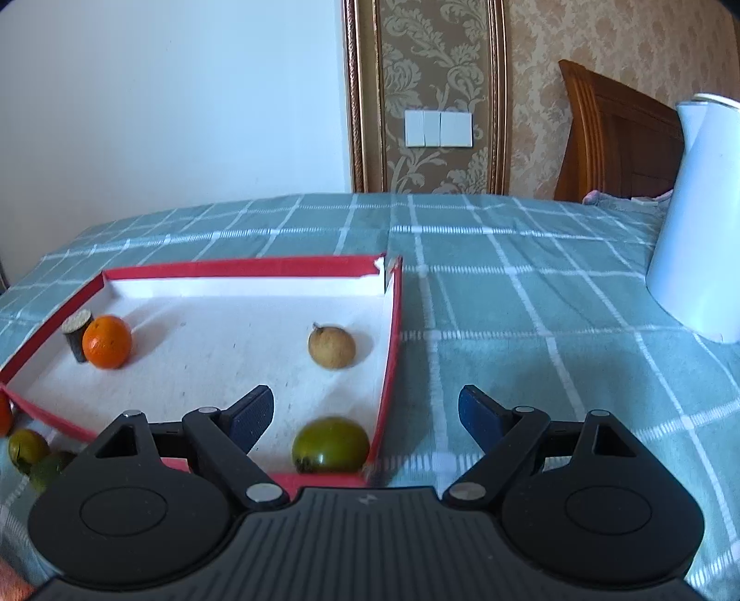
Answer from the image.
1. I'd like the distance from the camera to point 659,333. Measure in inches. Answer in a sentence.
The camera is separated from point 659,333 by 8.9 in.
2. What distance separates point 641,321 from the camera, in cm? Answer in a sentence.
The estimated depth of point 641,321 from the camera is 24.2 cm.
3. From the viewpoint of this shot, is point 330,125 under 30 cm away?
no
